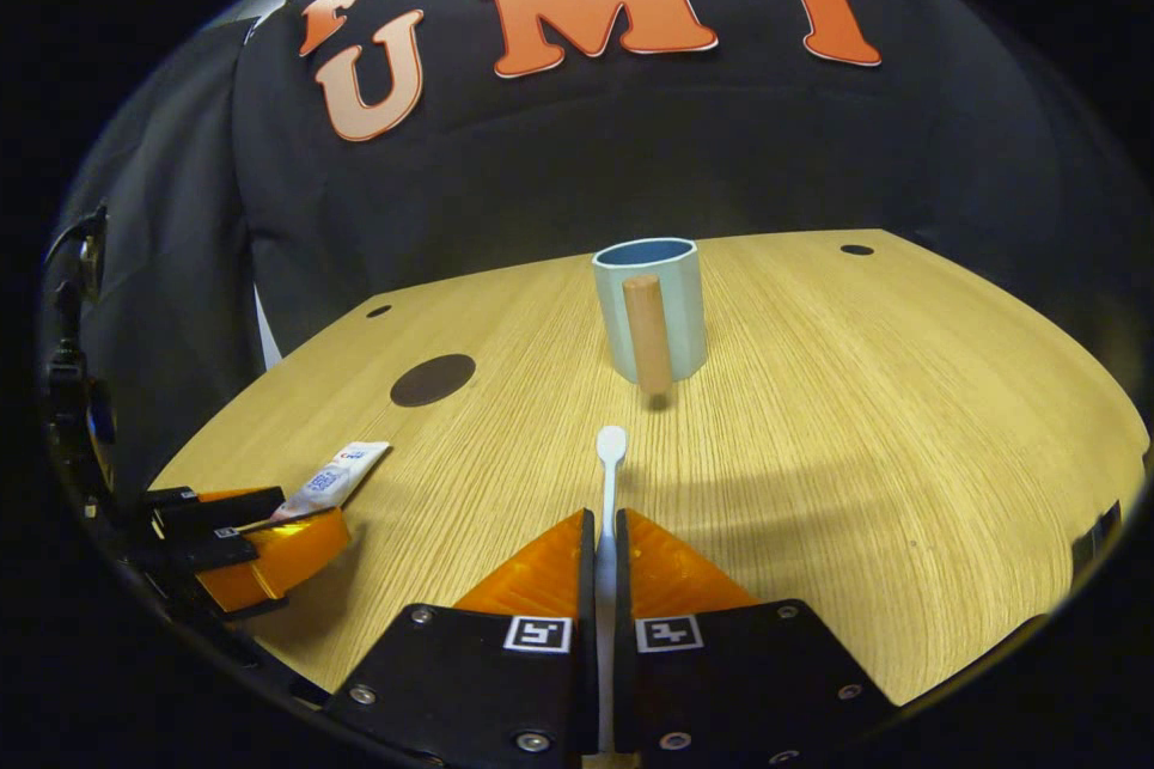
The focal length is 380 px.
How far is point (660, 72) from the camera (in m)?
0.42
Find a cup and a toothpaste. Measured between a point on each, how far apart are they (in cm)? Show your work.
Cup: pixel (677, 269), depth ≈ 24.1 cm
Toothpaste: pixel (327, 490), depth ≈ 20.0 cm
Gap across the image ≈ 29.7 cm
Depth gap = 24.1 - 20.0 = 4.1 cm
Straight-line distance = √(gap across the image² + depth gap²) = √(29.7² + 4.1²) = 30.0 cm
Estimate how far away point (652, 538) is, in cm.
12.0
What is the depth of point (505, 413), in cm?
28.4
